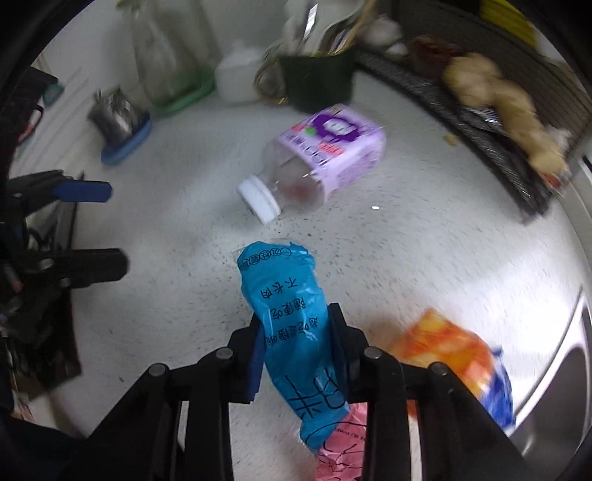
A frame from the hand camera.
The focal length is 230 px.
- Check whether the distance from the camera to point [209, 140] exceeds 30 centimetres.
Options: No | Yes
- No
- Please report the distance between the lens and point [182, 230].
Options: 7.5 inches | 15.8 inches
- 7.5 inches
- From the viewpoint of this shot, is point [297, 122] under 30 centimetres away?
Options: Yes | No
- Yes
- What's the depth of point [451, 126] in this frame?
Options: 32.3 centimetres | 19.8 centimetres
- 19.8 centimetres
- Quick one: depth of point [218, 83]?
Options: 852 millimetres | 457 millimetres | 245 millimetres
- 245 millimetres
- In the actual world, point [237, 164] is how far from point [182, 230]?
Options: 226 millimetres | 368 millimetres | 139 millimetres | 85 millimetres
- 85 millimetres
